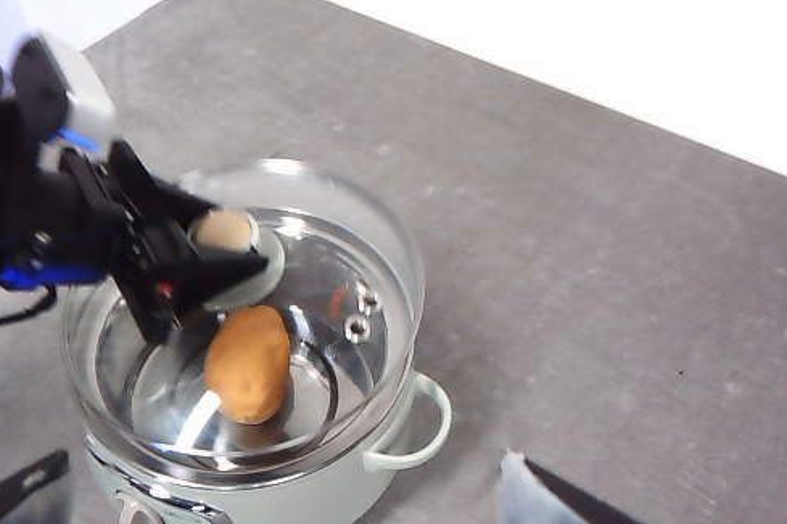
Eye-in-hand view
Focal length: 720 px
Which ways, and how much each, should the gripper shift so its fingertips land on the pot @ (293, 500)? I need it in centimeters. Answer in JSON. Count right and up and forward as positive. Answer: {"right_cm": 0.4, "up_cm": -19.0, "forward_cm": 26.6}
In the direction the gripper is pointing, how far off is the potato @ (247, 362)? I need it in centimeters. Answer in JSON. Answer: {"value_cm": 35.8}
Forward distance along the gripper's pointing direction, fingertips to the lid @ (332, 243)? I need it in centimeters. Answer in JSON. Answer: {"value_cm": 39.9}
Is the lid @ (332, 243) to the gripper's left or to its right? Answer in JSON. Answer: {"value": "right"}
